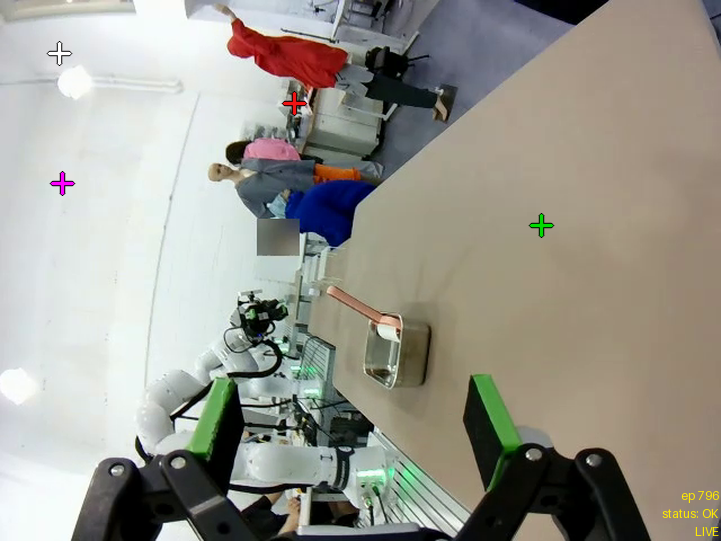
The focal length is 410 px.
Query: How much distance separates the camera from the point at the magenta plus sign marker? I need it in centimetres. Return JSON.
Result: {"value_cm": 364}
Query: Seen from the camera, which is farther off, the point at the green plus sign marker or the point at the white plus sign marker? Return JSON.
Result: {"value": "point at the white plus sign marker"}
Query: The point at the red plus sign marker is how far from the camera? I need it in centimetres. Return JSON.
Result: {"value_cm": 430}
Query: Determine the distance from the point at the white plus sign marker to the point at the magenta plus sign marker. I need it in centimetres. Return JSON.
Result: {"value_cm": 159}
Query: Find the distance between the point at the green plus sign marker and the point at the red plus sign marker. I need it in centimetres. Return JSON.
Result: {"value_cm": 441}
